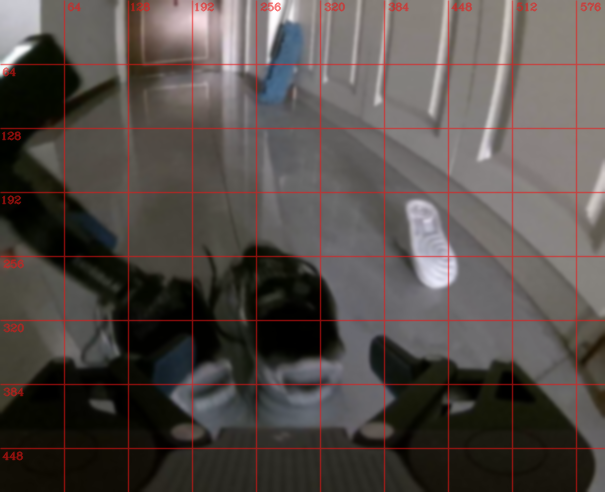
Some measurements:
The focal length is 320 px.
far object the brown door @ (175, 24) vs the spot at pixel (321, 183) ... the brown door @ (175, 24)
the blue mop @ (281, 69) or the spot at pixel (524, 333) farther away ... the blue mop @ (281, 69)
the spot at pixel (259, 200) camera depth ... 58 centimeters
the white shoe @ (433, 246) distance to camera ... 43 centimeters
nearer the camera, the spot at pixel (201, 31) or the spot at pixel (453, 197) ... the spot at pixel (453, 197)
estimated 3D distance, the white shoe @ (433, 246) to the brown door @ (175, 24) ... 332 centimeters
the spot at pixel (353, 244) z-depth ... 49 centimeters
